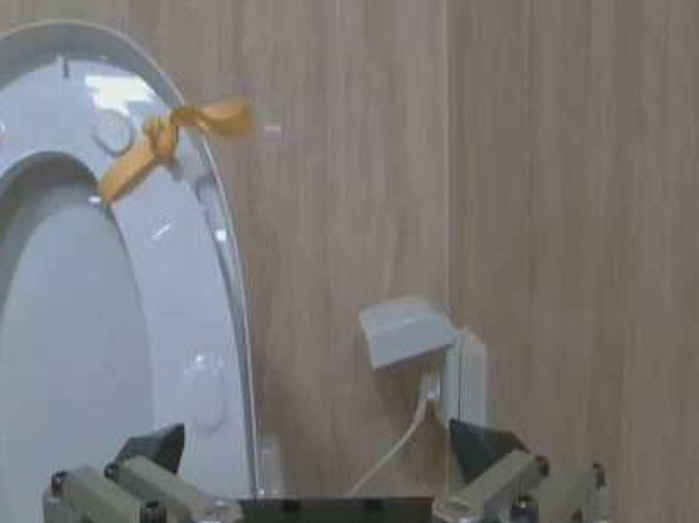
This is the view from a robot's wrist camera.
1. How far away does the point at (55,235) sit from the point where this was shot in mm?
495 millimeters
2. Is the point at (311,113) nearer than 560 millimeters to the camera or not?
no
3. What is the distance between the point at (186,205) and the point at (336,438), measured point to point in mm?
380 millimeters
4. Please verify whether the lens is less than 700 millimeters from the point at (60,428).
yes
